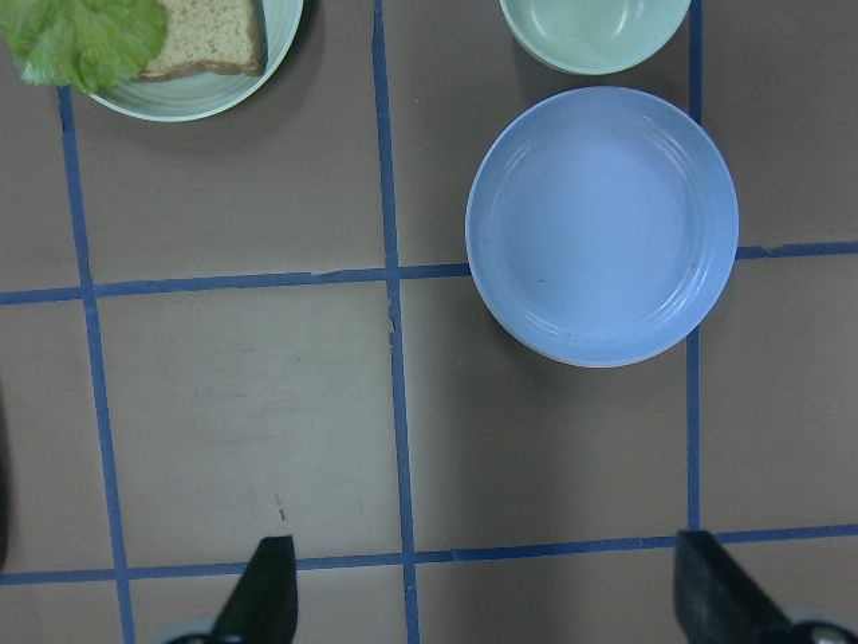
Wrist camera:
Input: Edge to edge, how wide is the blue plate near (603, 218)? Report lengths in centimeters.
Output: 20.3 centimeters
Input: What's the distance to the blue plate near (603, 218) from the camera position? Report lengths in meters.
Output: 0.487 meters
